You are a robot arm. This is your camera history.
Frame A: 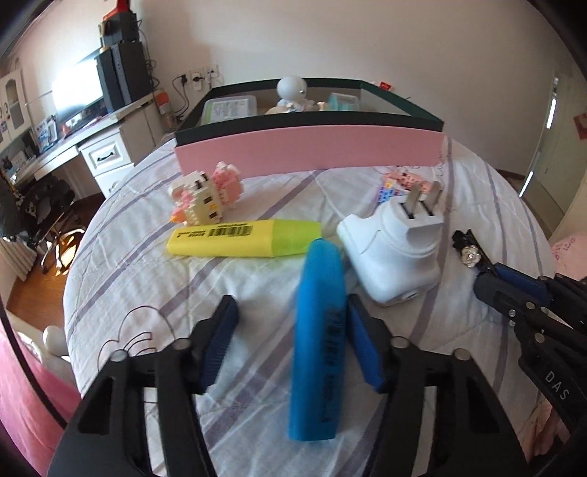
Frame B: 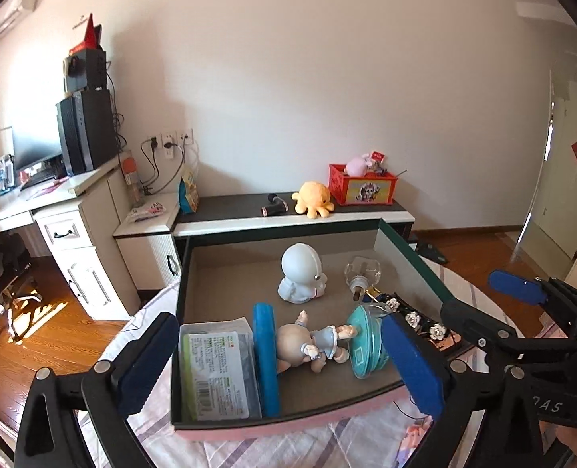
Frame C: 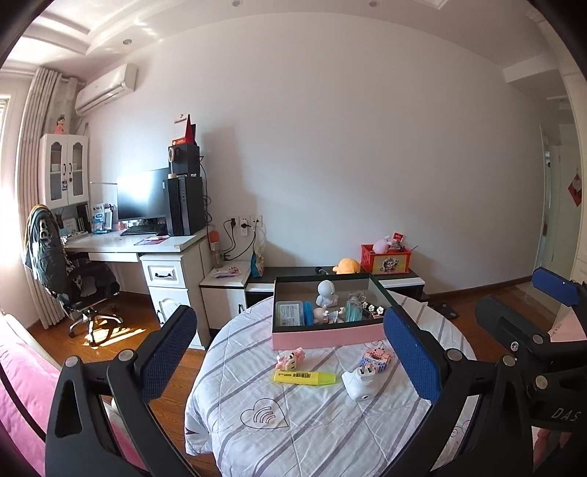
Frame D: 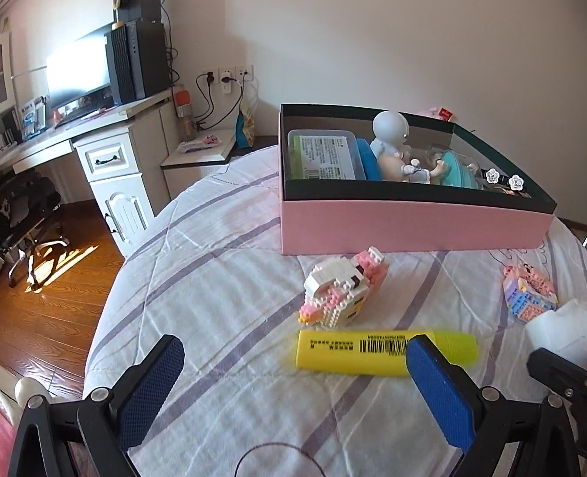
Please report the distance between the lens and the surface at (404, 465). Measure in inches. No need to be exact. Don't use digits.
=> three inches
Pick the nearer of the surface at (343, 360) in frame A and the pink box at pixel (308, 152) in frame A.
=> the surface at (343, 360) in frame A
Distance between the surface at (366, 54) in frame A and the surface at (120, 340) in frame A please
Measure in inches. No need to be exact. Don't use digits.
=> sixty-two inches
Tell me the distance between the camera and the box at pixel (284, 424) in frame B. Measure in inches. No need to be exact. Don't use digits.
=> five inches
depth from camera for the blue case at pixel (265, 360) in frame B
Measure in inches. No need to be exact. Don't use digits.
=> seven inches
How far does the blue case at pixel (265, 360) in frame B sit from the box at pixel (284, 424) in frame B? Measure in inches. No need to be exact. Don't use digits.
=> two inches
